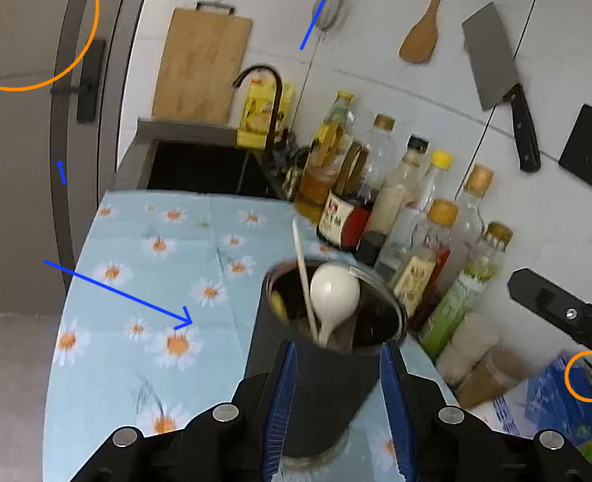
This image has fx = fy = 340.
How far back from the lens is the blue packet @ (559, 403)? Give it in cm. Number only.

24.2

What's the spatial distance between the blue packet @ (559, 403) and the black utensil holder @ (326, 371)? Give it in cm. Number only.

27.3

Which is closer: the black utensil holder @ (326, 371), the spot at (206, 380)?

black utensil holder @ (326, 371)

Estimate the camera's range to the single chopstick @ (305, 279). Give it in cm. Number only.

25.9

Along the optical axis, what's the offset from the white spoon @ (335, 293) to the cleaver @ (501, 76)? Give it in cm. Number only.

10.9

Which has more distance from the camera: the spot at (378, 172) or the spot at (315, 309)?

spot at (378, 172)

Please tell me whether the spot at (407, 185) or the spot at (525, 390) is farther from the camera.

spot at (407, 185)

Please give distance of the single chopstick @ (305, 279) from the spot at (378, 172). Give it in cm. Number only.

36.1

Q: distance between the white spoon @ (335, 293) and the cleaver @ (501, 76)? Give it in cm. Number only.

39.0

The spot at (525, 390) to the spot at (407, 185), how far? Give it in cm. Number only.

34.6

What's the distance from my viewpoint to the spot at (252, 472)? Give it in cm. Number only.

6.1

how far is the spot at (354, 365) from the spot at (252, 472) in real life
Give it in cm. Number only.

14.1

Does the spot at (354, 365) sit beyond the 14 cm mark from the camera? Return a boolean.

True

